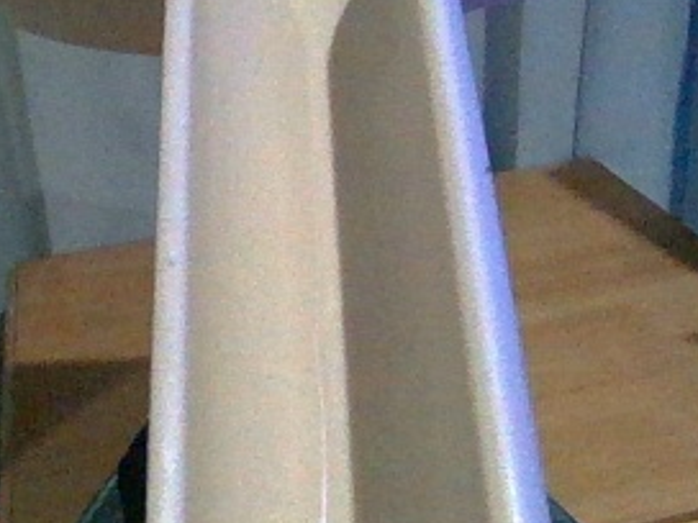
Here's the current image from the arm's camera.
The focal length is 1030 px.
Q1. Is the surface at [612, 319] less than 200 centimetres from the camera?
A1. yes

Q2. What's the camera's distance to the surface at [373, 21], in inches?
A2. 4.2 inches

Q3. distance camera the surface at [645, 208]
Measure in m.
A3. 0.796 metres

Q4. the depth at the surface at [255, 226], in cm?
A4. 10.3 centimetres

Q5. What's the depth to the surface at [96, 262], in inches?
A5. 31.2 inches

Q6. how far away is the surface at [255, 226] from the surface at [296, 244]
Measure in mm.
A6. 8 millimetres

